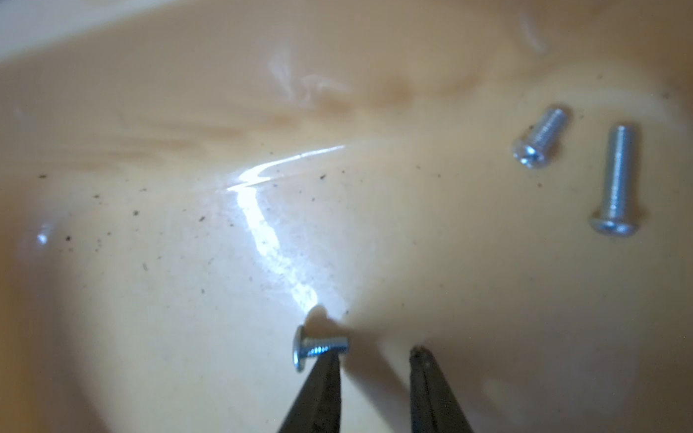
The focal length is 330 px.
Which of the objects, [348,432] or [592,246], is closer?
[592,246]

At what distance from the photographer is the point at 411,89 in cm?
8.4

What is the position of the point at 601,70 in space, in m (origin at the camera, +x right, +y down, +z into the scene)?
(0.060, -0.032, 0.072)

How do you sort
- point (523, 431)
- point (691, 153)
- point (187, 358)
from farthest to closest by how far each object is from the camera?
1. point (187, 358)
2. point (523, 431)
3. point (691, 153)

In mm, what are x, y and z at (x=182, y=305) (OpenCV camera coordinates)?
(-54, 27, 118)

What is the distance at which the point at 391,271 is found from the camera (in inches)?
3.77

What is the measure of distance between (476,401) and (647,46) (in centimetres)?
9.4

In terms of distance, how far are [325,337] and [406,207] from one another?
0.148ft

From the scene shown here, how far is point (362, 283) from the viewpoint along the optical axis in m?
0.099

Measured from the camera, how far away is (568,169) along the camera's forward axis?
3.06 inches

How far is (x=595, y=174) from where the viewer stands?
3.01 inches

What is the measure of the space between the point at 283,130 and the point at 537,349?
8.9 centimetres

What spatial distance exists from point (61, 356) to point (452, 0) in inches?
6.90

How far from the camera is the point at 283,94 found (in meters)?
0.094

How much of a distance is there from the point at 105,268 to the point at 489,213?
0.129 metres

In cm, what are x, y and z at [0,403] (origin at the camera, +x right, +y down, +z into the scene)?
(-11.8, 5.9, 12.9)

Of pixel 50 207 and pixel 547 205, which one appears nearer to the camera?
pixel 547 205

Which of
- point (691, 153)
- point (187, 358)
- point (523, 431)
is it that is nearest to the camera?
point (691, 153)

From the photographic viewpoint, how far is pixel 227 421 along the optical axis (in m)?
0.122

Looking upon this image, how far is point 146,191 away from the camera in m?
0.114

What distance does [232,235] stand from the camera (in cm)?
10.8

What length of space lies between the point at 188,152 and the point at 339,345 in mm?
72
